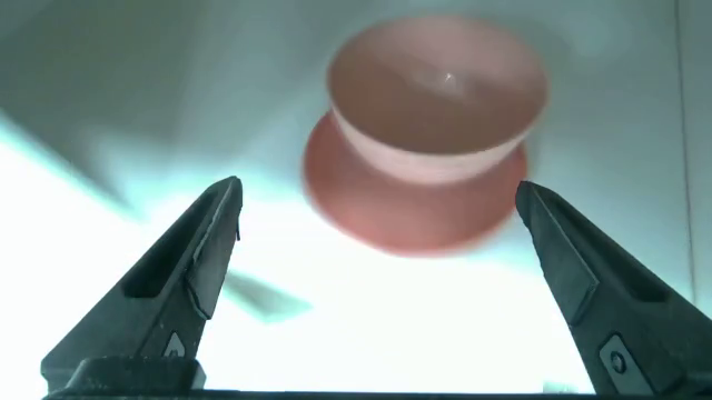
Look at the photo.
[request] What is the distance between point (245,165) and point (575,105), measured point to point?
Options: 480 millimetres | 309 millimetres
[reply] 309 millimetres
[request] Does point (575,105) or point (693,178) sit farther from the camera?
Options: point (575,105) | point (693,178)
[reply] point (575,105)
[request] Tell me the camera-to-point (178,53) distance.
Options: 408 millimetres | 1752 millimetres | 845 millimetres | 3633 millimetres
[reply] 408 millimetres
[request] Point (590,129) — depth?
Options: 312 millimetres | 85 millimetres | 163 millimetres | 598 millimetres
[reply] 312 millimetres
